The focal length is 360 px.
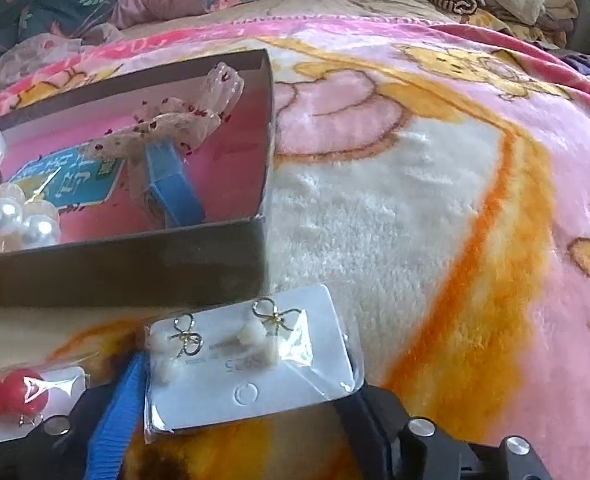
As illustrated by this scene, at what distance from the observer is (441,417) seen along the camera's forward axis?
0.303ft

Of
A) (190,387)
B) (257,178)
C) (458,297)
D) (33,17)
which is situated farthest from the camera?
(33,17)

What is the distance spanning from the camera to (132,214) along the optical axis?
172mm

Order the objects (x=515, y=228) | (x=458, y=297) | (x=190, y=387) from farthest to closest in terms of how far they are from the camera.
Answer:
(x=515, y=228), (x=458, y=297), (x=190, y=387)

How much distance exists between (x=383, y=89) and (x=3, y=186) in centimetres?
28.1

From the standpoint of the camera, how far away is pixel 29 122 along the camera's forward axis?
27.6 centimetres

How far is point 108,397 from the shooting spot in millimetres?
80

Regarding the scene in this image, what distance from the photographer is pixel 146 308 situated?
5.09 inches

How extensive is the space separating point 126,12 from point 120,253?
1.255 m

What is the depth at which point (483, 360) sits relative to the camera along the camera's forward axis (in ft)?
0.339

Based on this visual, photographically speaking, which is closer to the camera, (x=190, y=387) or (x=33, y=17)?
(x=190, y=387)

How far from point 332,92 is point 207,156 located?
0.133 meters

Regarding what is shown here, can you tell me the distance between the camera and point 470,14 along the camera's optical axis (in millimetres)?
1088

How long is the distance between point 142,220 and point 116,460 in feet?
0.405

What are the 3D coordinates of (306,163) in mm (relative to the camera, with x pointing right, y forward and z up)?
(7, 200, 44)

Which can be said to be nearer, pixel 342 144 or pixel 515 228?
pixel 515 228

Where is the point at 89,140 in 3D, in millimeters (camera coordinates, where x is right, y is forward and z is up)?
(-167, 252, 88)

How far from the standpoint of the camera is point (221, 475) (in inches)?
3.41

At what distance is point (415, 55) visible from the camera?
378 mm

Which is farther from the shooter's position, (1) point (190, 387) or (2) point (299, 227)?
(2) point (299, 227)

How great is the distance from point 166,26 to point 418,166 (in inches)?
38.00

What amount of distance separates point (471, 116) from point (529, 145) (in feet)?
0.169

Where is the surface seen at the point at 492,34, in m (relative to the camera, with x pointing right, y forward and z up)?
(0.339, 0.445, 0.338)
